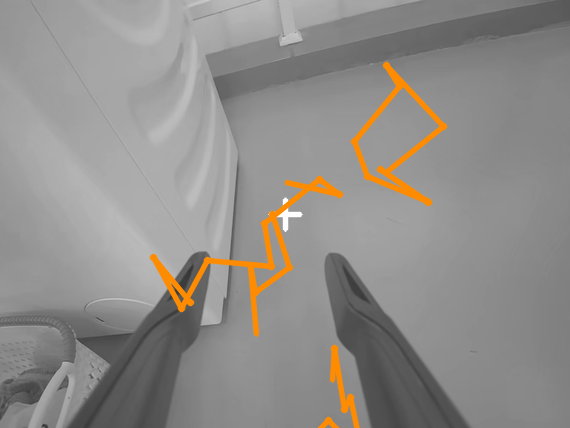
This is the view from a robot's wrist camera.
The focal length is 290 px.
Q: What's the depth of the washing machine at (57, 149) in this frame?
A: Around 18.8 cm.
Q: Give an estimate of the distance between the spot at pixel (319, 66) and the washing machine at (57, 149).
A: Around 88.4 cm.
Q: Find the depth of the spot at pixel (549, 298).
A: Around 37.5 cm.
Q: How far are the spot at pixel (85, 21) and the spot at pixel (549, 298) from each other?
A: Around 56.3 cm.
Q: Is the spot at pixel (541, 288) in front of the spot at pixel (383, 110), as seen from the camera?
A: Yes.
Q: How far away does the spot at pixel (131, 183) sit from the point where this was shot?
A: Around 23.2 cm.
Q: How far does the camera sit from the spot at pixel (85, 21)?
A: Around 20.8 cm.
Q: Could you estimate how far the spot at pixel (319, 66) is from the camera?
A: Around 93.4 cm.
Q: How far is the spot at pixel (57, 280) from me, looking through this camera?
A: Around 29.3 cm.
